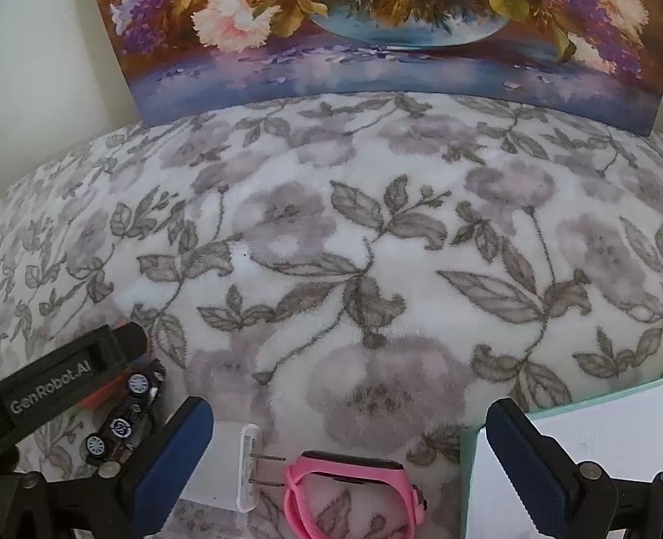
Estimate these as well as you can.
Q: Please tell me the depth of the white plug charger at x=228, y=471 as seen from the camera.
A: The depth is 11.3 cm.
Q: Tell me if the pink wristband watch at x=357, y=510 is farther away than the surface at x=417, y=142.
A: No
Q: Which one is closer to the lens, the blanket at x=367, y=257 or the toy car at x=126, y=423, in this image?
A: Looks like the toy car.
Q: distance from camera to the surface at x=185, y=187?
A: The camera is 24.7 cm from the surface at x=185, y=187.
